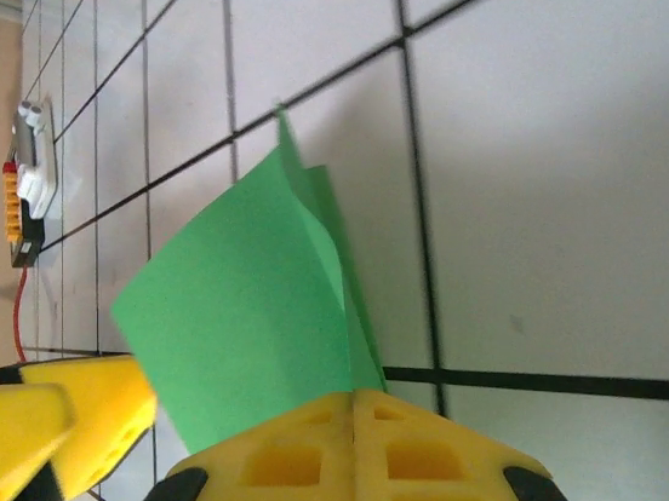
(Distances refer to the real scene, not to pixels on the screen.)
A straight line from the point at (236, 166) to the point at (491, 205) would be 0.127 m long.
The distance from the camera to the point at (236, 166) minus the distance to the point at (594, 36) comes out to 0.110 m.
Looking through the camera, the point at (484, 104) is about 0.122 m away.
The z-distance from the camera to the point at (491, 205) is 0.121 m.
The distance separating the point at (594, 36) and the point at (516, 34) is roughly 0.019 m.
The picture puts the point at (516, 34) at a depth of 0.116 m.
